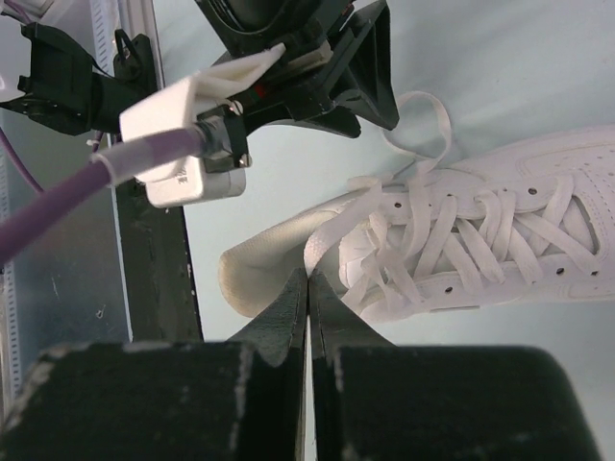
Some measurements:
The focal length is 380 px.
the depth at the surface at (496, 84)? 25.4 centimetres.
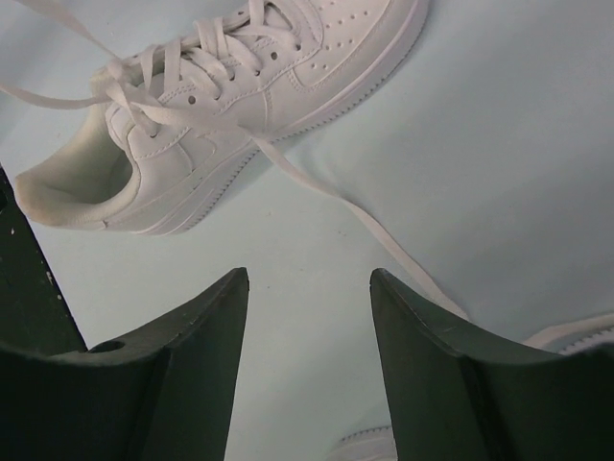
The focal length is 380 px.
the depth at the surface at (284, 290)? 28.5 centimetres.
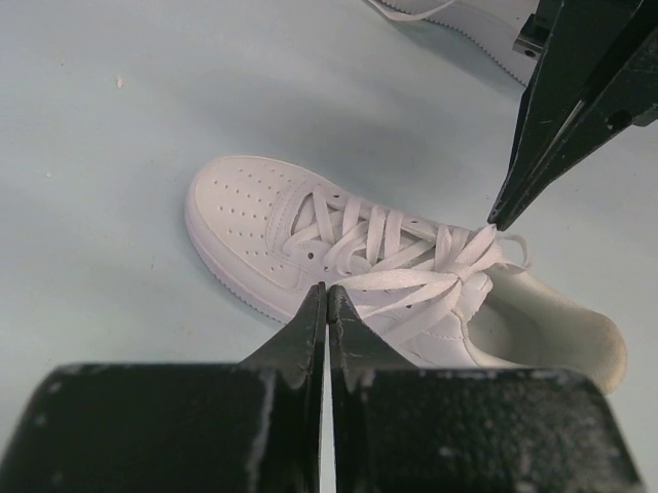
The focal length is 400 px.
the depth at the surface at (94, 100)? 31.1 centimetres.
